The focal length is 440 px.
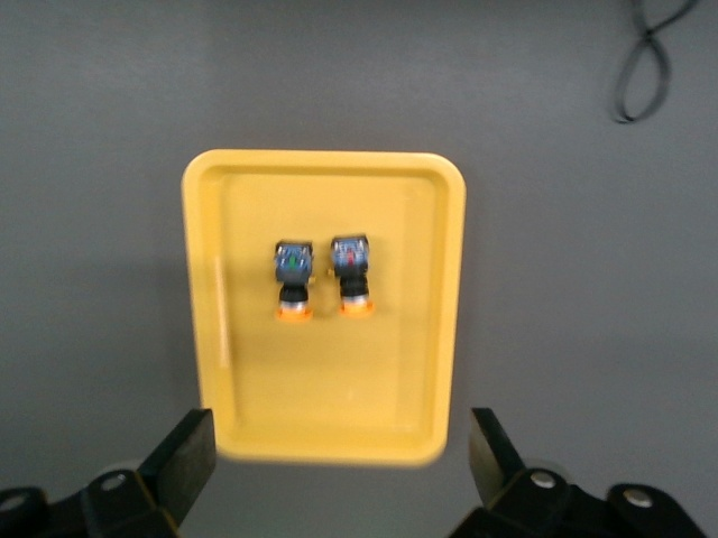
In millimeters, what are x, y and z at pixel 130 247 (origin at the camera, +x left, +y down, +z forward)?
(245, -25, 457)

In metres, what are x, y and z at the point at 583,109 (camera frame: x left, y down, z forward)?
(-0.209, -0.153, 0.407)

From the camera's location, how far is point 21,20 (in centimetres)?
40.5

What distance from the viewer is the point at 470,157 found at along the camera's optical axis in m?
0.42

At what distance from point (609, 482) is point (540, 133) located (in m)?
0.41

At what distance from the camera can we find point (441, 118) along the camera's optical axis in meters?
0.41

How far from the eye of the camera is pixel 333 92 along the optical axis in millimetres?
411

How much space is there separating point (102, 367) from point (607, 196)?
0.57 metres

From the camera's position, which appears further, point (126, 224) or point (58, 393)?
point (58, 393)

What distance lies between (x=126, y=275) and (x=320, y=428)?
27.5 centimetres

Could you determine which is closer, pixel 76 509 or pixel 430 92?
pixel 76 509

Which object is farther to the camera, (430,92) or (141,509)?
(430,92)

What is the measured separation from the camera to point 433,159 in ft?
1.30

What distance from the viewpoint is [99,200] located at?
0.45m

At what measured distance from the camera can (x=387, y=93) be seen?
1.343 ft

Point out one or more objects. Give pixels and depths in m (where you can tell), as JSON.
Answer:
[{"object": "yellow tray", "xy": [338, 382], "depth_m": 0.488}, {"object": "black cable", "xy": [645, 67]}]

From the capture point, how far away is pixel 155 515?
0.285ft

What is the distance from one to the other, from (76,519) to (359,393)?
404 mm
